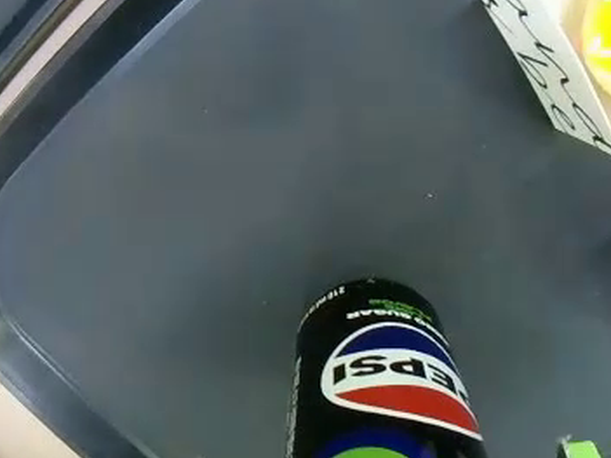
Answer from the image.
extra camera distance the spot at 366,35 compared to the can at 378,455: 58 millimeters.
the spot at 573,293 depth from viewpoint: 199 millimeters.
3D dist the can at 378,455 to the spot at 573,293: 115 millimeters.
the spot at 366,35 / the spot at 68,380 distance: 150 millimeters.
